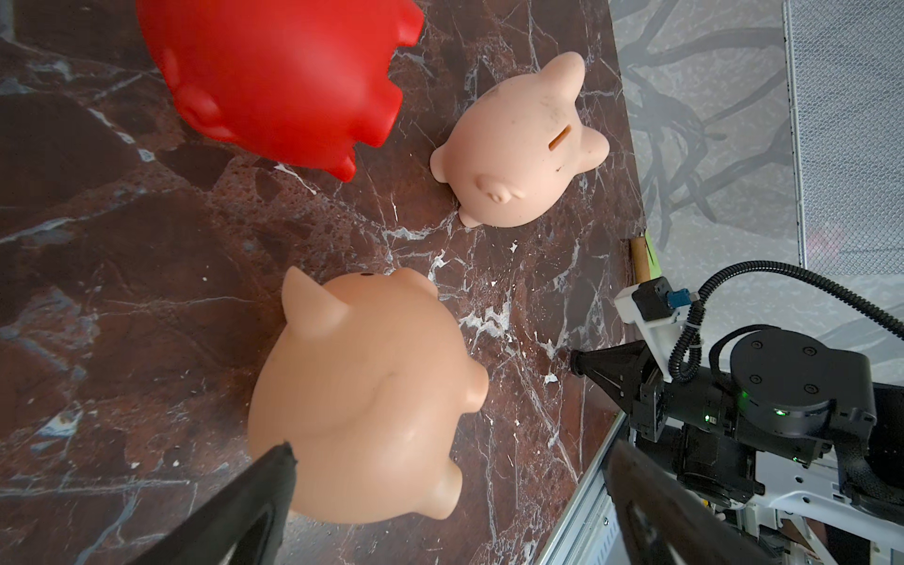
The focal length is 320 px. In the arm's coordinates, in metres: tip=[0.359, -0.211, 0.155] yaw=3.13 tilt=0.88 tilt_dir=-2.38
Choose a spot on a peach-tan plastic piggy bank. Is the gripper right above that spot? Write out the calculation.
Peach-tan plastic piggy bank: at (372, 379)
Going straight down, the gripper lands at: (388, 428)
Offset right in the image ≈ -0.004 m
Offset up in the image ≈ 0.017 m
Image right, in the arm's axes = (cos(yaw), sin(yaw)) = (cos(3.13), sin(3.13)) = (-1.000, 0.012)
Image up, in the arm's axes = (-sin(yaw), cos(yaw)) = (-0.012, -1.000)
Move = offset right × image right + offset up × image up = -0.004 × (-1.000, 0.012) + 0.017 × (-0.012, -1.000) = (0.004, -0.017) m
Goal = tip + move = (0.359, -0.211) + (0.004, -0.017) = (0.363, -0.228) m
Distance to move = √(0.004² + (-0.017)²) = 0.017 m
Lined up (within 0.02 m)? 0.017 < 0.02, so yes
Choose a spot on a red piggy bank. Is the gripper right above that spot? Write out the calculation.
Red piggy bank: at (274, 69)
Going straight down, the gripper lands at: (388, 428)
Offset right in the image ≈ -0.041 m
Offset up in the image ≈ 0.128 m
Image right, in the arm's axes = (cos(yaw), sin(yaw)) = (cos(3.13), sin(3.13)) = (-1.000, 0.012)
Image up, in the arm's axes = (-sin(yaw), cos(yaw)) = (-0.012, -1.000)
Move = offset right × image right + offset up × image up = -0.041 × (-1.000, 0.012) + 0.128 × (-0.012, -1.000) = (0.039, -0.128) m
Goal = tip + move = (0.359, -0.211) + (0.039, -0.128) = (0.398, -0.339) m
Distance to move = √(0.039² + (-0.128)²) = 0.134 m
Lined up (within 0.02 m)? 0.134 ≥ 0.02, so no
